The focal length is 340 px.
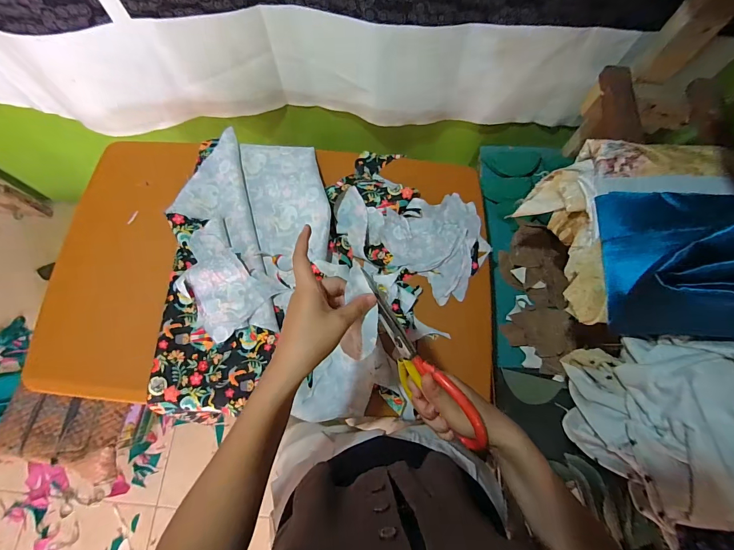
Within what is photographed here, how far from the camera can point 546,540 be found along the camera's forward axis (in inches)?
13.02

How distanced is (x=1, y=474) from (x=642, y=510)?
1663 mm

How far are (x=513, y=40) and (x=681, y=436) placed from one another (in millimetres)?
659

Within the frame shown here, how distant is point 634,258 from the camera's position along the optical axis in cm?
41.0

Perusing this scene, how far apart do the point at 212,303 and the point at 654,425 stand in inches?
23.80

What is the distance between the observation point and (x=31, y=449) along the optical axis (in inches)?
34.75

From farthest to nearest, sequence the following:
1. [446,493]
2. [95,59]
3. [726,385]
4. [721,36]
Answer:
[95,59], [721,36], [726,385], [446,493]

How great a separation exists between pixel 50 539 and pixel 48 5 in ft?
4.641

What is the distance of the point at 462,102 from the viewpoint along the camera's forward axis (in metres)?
0.746

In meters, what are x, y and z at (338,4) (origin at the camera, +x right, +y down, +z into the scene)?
(-0.048, -0.452, 0.573)

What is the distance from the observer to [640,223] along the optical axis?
0.416 m

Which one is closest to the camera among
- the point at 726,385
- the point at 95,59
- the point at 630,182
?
the point at 726,385

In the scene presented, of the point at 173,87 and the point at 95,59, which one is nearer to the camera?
the point at 95,59

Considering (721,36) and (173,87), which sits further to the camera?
(173,87)

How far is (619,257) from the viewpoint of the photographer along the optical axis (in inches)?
16.40

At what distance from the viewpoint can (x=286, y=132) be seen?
880 millimetres

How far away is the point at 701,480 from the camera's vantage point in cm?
31.9

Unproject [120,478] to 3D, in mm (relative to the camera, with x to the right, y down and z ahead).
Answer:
(-785, 649, 1086)

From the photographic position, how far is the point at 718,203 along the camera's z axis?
1.195 feet

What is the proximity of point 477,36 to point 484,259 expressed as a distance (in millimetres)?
402

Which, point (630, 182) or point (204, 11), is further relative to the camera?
point (204, 11)

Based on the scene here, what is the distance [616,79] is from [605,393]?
1.637 ft

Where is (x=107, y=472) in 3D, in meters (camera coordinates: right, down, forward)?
(-0.693, 0.527, 0.910)
